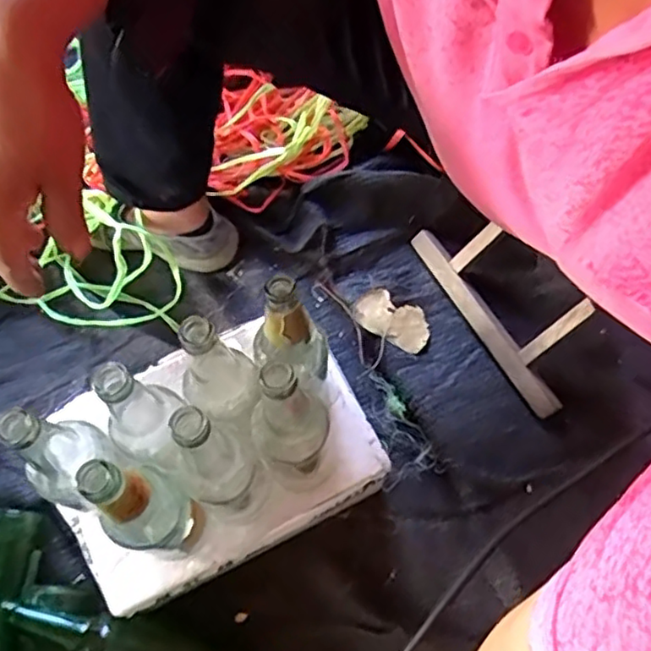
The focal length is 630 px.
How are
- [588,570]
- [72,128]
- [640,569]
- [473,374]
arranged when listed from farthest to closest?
1. [473,374]
2. [72,128]
3. [588,570]
4. [640,569]

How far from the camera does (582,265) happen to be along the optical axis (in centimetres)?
29.7

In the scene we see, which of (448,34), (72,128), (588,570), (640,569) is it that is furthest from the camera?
(72,128)

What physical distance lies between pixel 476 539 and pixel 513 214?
47.6cm

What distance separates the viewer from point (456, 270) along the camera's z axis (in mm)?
852

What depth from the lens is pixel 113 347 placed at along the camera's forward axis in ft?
2.811

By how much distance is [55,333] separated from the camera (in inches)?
34.15

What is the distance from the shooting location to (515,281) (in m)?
0.865

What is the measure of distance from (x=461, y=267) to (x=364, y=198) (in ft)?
0.547

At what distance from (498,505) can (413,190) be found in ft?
1.420

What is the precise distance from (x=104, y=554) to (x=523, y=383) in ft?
1.712

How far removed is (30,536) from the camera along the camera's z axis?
726mm

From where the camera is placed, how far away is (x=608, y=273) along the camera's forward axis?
0.925 feet

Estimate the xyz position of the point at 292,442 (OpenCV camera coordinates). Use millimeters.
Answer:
(-27, 96, 518)

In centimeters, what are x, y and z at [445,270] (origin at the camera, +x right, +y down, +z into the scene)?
(16.5, -7.5, 86.3)

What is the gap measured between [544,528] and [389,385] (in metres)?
0.246

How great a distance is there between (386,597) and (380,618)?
30mm

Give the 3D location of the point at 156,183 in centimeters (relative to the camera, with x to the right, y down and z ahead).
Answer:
(-19.0, -15.9, 71.1)

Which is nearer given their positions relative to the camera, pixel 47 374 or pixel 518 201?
pixel 518 201

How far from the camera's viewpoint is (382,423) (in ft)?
2.647

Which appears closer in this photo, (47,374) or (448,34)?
(448,34)

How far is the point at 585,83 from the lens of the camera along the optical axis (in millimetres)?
245
